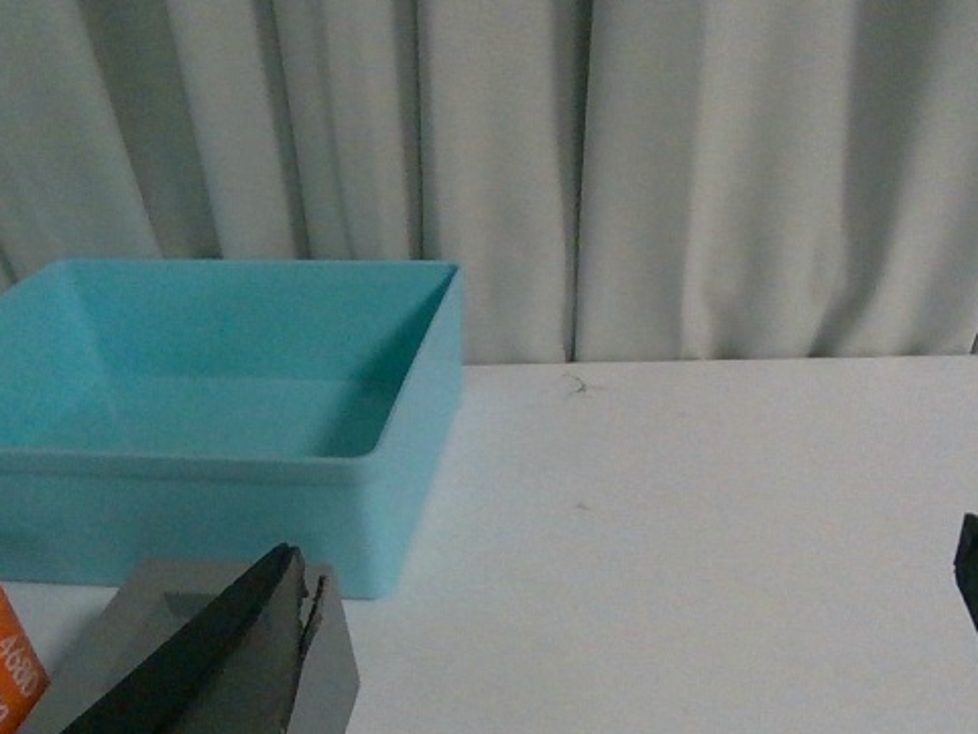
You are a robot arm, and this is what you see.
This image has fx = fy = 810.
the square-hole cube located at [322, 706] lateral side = left
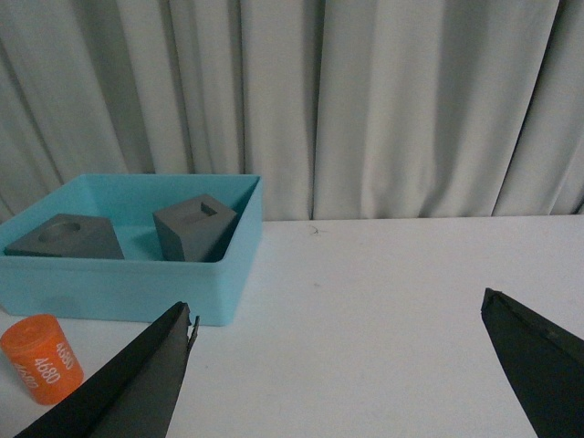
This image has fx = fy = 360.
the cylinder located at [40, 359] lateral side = left
